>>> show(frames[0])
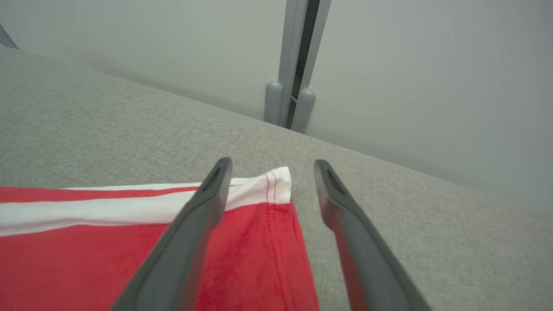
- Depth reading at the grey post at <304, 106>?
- About 50.3 centimeters.
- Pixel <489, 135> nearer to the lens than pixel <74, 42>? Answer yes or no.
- Yes.
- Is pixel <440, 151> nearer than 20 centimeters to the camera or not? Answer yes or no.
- No.
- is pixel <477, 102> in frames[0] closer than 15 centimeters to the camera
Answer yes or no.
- No.
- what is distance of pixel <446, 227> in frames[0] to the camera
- About 18.5 centimeters.
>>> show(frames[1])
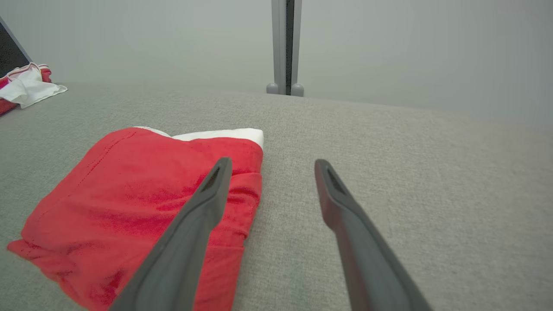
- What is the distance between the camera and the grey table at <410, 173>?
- About 22.1 centimeters.
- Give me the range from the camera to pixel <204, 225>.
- About 7.4 centimeters.
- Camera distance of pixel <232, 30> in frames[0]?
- About 41.1 centimeters.
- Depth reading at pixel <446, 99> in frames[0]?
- About 38.7 centimeters.
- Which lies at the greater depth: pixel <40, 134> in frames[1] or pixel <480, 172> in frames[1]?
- Pixel <40, 134> in frames[1].
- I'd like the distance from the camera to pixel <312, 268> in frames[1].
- About 15.6 centimeters.
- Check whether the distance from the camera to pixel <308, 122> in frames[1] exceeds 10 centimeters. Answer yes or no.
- Yes.
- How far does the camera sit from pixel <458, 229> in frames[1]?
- About 17.5 centimeters.
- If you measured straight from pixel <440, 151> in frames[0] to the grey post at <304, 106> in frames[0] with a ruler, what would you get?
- About 32.4 centimeters.
